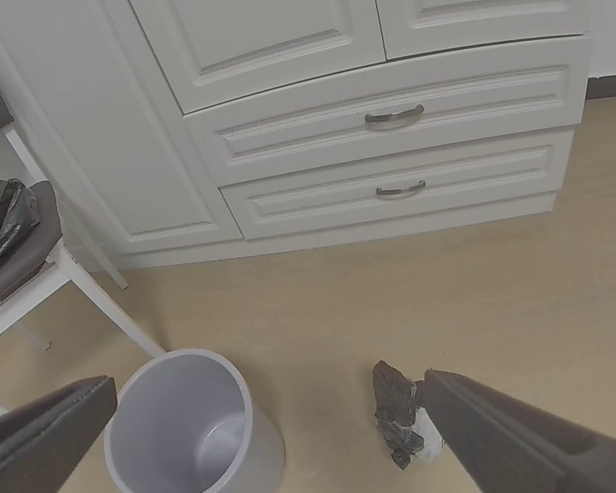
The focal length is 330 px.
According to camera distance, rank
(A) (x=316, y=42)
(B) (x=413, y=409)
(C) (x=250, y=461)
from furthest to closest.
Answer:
(A) (x=316, y=42) > (B) (x=413, y=409) > (C) (x=250, y=461)

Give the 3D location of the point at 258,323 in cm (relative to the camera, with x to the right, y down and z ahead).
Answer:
(-11.3, 18.1, 77.4)

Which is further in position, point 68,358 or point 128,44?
point 68,358

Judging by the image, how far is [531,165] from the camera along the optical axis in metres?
0.66

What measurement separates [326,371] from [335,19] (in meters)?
0.64

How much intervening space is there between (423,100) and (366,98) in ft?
0.34

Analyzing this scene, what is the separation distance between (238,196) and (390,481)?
64.1 cm

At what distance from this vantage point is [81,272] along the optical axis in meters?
0.50

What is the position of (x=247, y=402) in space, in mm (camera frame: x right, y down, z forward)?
(-72, 199, 405)

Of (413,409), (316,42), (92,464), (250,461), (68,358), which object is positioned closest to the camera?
(250,461)

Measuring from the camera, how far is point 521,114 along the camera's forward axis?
0.57m

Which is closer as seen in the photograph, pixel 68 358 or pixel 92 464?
pixel 92 464

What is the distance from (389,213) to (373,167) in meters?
0.14

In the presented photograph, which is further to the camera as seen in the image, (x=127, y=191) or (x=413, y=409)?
(x=127, y=191)

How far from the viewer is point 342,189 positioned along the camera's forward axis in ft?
2.41

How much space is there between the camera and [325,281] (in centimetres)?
81.7

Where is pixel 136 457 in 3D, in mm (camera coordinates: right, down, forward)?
(-246, 323, 421)

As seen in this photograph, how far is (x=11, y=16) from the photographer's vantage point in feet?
1.35

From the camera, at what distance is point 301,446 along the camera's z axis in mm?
564

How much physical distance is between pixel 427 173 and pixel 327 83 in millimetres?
292

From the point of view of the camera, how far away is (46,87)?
0.54 metres

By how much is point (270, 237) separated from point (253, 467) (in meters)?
0.56

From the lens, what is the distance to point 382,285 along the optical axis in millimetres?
767
